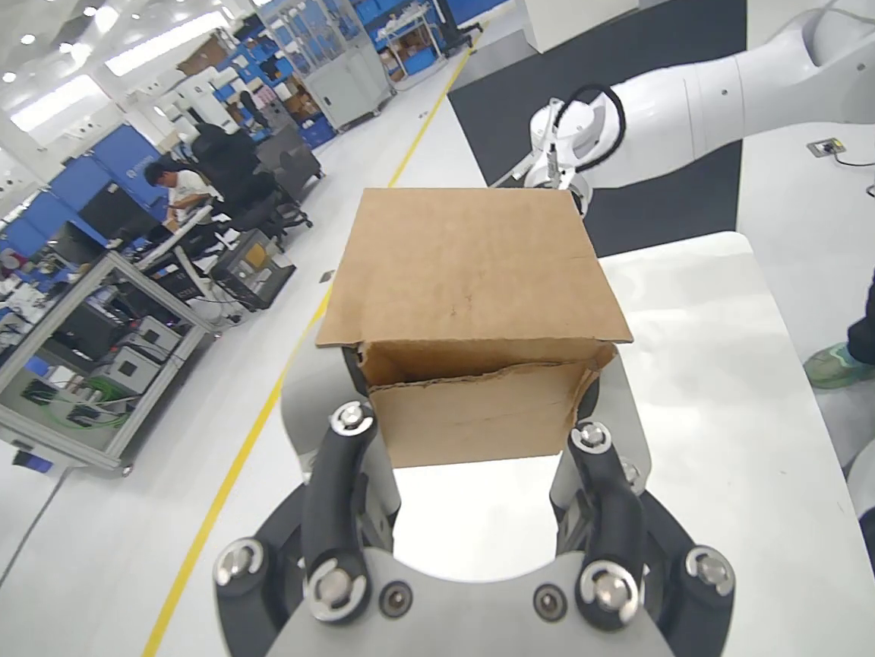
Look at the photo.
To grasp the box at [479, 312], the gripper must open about 83 millimetres.
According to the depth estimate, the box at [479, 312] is 98 millimetres from the camera.
